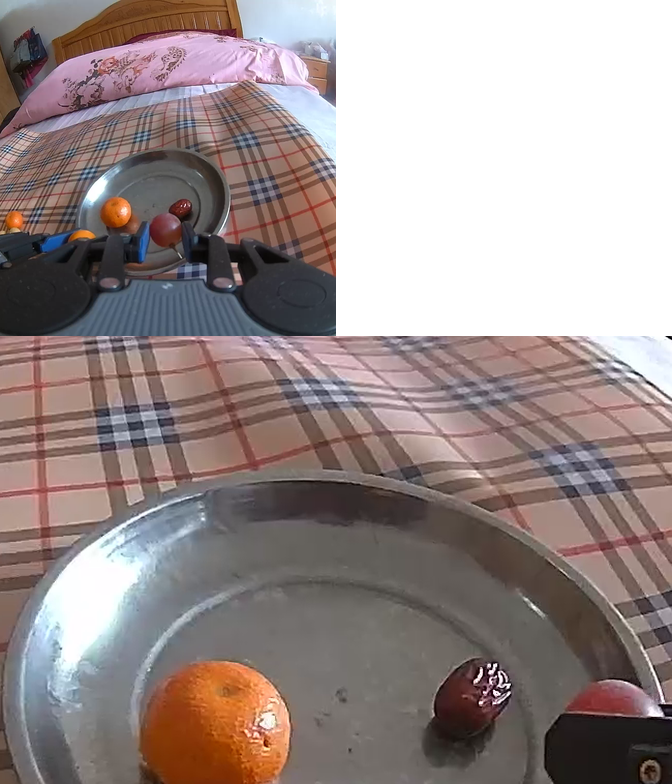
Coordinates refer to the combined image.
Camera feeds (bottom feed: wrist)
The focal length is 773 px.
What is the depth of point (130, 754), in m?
0.232
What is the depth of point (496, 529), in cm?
29.8
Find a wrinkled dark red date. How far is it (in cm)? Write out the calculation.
Pixel: (473, 697)
Edges: (443, 737), (498, 663)
Span in the image = √((498 − 443)² + (737 − 663)²) = 92 px
Real span ≈ 3.1 cm
Distance = focal length × real span ÷ span in the image = 773 × 3.1 ÷ 92 = 26.0 cm
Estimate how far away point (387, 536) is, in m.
0.309
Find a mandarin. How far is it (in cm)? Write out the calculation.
Pixel: (214, 745)
Edges: (141, 724), (289, 744)
Span in the image = √((289 − 141)² + (744 − 724)²) = 149 px
Real span ≈ 4.2 cm
Distance = focal length × real span ÷ span in the image = 773 × 4.2 ÷ 149 = 21.8 cm
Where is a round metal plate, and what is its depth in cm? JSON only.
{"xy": [86, 615], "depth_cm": 25.3}
